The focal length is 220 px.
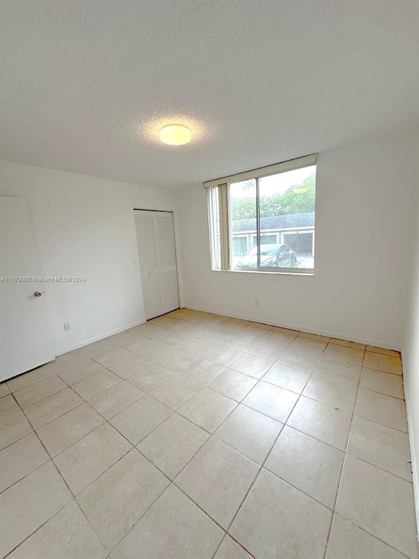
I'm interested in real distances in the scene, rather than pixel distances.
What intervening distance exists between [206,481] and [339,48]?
2.62m

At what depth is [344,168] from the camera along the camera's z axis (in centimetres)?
264

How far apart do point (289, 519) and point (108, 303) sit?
3.25 meters

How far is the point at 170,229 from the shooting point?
4453mm

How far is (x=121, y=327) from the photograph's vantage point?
12.2 ft

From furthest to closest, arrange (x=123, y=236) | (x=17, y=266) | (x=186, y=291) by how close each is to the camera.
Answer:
(x=186, y=291), (x=123, y=236), (x=17, y=266)

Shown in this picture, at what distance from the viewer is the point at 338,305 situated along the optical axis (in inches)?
115

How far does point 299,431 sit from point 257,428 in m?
0.31

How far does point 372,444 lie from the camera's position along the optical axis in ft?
4.93

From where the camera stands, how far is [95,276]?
3.33 m

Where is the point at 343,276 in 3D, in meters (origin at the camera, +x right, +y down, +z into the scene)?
(1.73, -0.03, 2.82)

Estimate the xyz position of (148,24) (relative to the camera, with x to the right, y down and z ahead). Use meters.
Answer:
(-0.28, -1.19, 1.02)

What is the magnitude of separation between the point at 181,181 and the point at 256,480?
388 centimetres

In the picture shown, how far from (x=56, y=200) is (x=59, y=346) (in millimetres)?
1944

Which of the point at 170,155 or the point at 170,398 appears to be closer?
the point at 170,398

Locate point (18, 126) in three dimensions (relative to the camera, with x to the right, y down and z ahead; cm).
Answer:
(-156, -124, 178)

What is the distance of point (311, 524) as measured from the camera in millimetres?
1110

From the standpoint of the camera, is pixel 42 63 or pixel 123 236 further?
pixel 123 236

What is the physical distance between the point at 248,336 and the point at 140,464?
2106mm

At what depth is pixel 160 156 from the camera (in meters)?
2.59

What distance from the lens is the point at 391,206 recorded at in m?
2.42

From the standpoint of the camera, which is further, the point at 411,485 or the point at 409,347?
the point at 409,347

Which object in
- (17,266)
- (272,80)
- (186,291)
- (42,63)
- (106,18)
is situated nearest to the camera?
(106,18)
